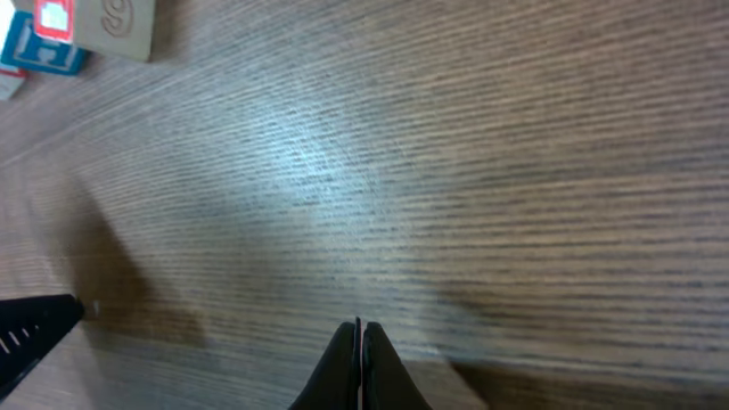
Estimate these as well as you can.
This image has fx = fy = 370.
Q1. How far back from the spot at (392, 37) is the spot at (125, 222) along the optical axis? Answer in meters.
A1. 0.073 metres

Q2. How far back from the spot at (202, 372) is the spot at (92, 137) along the optical axis? Answer in meters.
A2. 0.027 metres

Q3. How far back from the spot at (460, 121) is the spot at (136, 312) along the optical axis? Answer in meters.
A3. 0.082 metres

